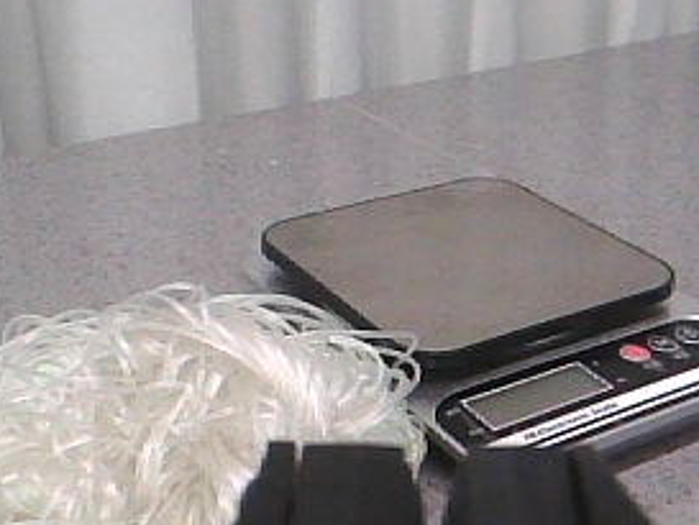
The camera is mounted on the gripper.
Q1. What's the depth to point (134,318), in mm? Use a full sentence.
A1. Point (134,318) appears at a camera distance of 390 mm.

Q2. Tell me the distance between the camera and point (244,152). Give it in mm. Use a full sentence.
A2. The picture puts point (244,152) at a depth of 769 mm.

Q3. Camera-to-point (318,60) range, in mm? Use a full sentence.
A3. The z-distance from the camera to point (318,60) is 864 mm.

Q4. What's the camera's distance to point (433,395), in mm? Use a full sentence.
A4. Seen from the camera, point (433,395) lies at a depth of 451 mm.

